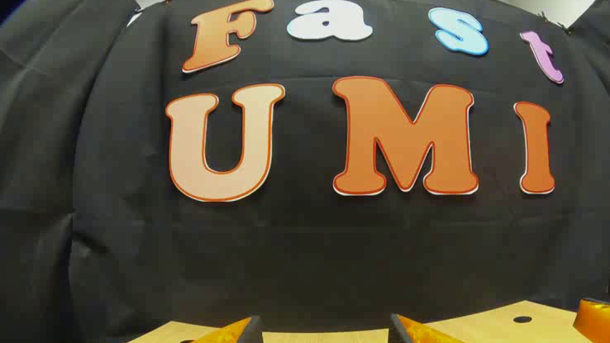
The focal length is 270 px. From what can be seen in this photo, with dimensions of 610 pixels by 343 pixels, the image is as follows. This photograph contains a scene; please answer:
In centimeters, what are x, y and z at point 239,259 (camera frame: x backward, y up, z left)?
(-53.5, -21.5, 14.7)

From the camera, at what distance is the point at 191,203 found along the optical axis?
0.56 m

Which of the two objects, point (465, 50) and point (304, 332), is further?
point (465, 50)

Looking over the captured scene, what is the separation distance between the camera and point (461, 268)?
1.646ft

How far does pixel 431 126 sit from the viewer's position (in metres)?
0.55

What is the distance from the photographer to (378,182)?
21.13 inches

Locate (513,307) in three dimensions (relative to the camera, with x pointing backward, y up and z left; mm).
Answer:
(-438, -379, -545)

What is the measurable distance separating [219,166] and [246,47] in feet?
1.18

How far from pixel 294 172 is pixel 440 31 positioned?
0.63m

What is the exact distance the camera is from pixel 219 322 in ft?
1.67

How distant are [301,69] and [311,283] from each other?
1.812 feet

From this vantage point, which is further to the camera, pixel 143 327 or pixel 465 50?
pixel 465 50

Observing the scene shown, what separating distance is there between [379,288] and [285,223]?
263 millimetres

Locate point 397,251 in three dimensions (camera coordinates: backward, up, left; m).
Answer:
(-0.520, -0.193, -0.199)

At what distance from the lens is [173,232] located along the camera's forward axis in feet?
1.81

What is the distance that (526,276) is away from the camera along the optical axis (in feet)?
1.58

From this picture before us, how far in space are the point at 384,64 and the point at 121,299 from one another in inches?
36.64

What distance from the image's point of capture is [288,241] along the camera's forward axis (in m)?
0.54

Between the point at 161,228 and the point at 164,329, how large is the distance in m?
0.28

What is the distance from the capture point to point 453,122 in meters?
0.55
